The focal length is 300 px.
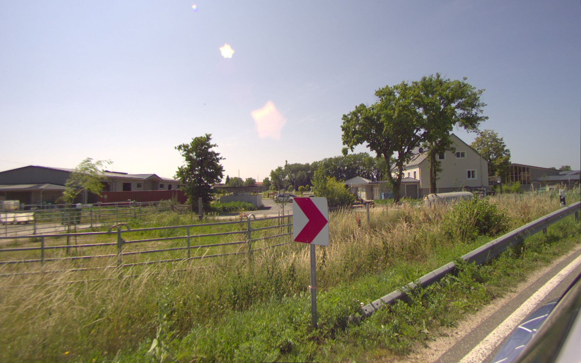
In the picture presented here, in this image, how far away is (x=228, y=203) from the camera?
37454 millimetres

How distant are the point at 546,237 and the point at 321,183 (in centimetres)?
1896

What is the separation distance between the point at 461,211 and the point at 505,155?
7270 cm

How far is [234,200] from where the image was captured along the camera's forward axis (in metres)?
39.9

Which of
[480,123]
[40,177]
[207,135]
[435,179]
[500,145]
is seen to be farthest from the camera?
[500,145]

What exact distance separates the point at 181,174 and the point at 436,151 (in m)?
34.7

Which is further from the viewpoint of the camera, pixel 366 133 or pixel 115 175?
pixel 115 175

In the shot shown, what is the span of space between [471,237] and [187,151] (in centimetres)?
3044

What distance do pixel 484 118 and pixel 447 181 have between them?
44.3ft

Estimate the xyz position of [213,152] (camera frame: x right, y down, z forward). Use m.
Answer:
(-8.19, -2.79, 33.60)

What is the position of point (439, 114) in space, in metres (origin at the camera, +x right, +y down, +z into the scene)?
(17.27, -6.96, 33.94)

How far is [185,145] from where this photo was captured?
33.4 meters

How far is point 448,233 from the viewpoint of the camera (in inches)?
367

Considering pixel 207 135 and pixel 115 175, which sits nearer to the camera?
pixel 207 135

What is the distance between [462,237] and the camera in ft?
29.7

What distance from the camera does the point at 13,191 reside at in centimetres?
4773

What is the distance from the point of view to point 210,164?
34.6 m

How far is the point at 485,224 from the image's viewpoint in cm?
976

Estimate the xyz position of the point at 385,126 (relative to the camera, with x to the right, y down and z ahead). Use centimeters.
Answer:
(1159, -577, 3519)

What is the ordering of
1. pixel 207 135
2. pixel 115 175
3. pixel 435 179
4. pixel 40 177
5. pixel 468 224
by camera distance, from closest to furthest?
pixel 468 224 < pixel 207 135 < pixel 435 179 < pixel 40 177 < pixel 115 175

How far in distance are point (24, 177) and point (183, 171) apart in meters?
33.5

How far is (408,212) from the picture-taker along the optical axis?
12781mm

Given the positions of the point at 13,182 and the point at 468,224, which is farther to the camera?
the point at 13,182
